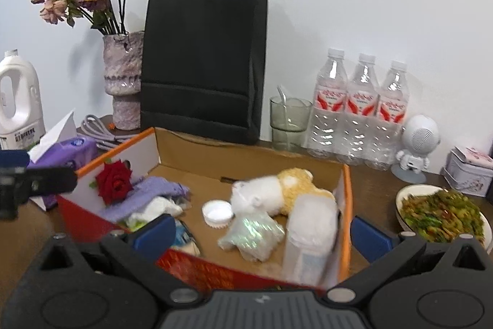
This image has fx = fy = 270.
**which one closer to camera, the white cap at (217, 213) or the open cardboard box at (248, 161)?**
the white cap

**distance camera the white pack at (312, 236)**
23.0 centimeters

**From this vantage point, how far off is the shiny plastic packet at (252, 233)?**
27.0 centimeters

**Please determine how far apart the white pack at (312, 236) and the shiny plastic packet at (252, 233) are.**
6.9 centimeters

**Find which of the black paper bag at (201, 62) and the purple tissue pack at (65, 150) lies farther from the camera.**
the black paper bag

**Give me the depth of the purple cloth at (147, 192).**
34.2 centimeters

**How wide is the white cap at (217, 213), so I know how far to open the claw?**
3.9 centimeters

